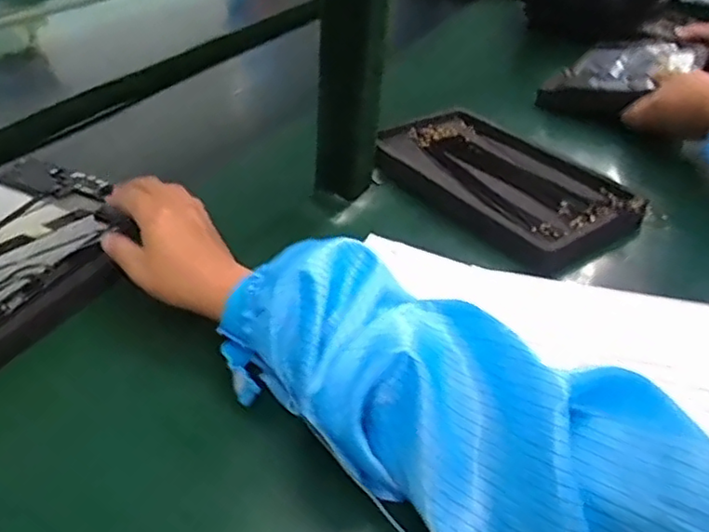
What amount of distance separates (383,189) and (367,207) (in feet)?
0.123

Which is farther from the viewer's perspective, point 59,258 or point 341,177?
point 341,177

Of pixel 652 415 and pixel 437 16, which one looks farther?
pixel 437 16

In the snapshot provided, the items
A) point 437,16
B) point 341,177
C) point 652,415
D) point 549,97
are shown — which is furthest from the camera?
point 437,16

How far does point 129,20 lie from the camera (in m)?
1.314

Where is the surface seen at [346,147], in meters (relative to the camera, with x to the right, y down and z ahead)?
(-0.007, -0.104, 0.553)

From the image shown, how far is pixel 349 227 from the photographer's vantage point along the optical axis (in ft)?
1.812

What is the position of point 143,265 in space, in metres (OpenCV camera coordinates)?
(-0.137, 0.000, 0.410)

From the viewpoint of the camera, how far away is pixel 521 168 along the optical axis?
61.9cm

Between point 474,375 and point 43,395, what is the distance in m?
0.259

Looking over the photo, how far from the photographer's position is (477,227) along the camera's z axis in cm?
54.8

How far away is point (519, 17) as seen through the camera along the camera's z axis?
1.152m

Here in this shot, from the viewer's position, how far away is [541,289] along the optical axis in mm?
500

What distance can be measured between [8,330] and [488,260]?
14.03 inches

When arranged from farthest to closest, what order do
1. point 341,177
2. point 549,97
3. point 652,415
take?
point 549,97 → point 341,177 → point 652,415

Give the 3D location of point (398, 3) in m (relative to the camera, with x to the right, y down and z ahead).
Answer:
(0.088, -0.524, 1.259)

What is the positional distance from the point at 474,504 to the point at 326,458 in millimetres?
88

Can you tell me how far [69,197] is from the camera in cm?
52.7

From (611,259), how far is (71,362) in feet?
1.443

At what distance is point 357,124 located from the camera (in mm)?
541

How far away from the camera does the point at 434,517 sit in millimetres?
294

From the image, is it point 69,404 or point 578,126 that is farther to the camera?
point 578,126

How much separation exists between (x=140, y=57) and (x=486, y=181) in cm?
103.6
